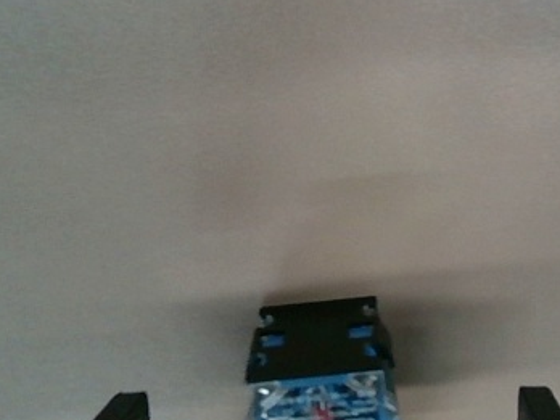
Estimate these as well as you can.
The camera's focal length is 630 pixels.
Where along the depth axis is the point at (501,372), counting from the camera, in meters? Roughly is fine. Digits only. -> 0.18
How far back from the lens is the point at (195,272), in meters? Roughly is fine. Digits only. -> 0.17
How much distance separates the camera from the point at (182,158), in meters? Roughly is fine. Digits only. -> 0.15
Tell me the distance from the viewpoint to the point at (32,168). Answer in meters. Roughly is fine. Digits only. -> 0.16
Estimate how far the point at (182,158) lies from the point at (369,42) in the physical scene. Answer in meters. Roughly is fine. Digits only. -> 0.05
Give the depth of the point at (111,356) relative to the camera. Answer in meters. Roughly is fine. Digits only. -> 0.18
